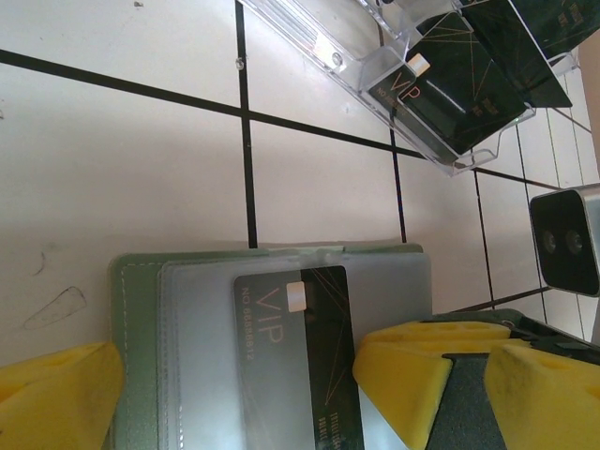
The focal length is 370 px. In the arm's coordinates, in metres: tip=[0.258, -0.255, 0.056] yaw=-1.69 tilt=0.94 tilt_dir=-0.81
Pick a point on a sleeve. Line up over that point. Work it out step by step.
Sleeve: at (292, 356)
Where the gripper would land: (227, 349)
Error right in the picture ≈ 0.026 m
Error up in the picture ≈ -0.005 m
Picture right, in the arm's axes = (cos(yaw), sin(yaw)) = (cos(-1.69), sin(-1.69)) = (-0.119, -0.993)
Picture up, in the arm's axes = (-sin(yaw), cos(yaw)) = (0.993, -0.119)
Move = error right · picture right + error up · picture up = 0.026 · (-0.119, -0.993) + (-0.005) · (0.993, -0.119) = (-0.008, -0.025) m
Target = tip + move = (0.258, -0.255) + (-0.008, -0.025) = (0.250, -0.280) m
Length of the move = √((-0.008)² + (-0.025)²) = 0.026 m
Already lined up (within 0.02 m)? 0.026 ≥ 0.02, so no
